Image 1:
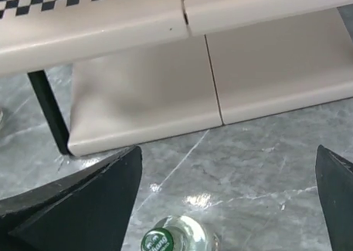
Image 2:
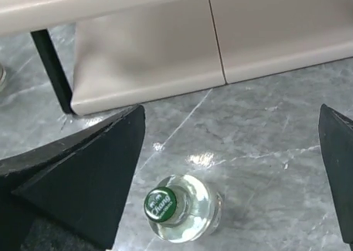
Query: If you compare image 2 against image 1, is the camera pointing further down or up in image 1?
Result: up
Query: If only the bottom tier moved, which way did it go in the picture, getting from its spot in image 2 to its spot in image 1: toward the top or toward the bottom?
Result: toward the bottom
